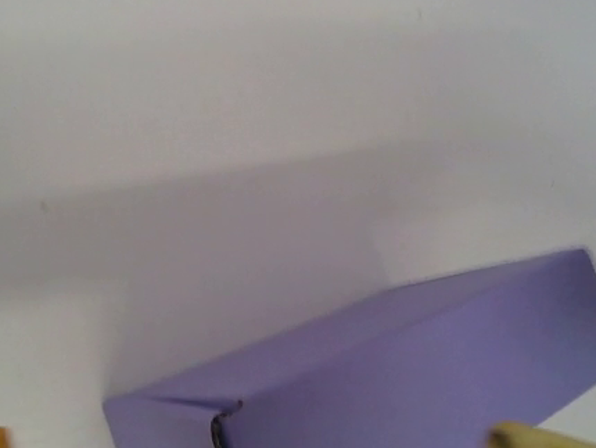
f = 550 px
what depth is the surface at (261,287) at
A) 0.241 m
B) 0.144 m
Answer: A
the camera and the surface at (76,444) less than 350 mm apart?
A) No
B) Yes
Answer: B
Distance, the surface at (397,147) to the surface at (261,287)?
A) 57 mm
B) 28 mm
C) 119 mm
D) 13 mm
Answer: C
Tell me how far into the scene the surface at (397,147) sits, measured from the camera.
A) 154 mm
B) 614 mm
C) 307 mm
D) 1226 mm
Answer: C
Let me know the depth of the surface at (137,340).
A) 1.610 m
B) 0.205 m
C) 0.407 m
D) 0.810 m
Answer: B
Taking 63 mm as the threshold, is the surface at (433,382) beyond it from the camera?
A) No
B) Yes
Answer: B
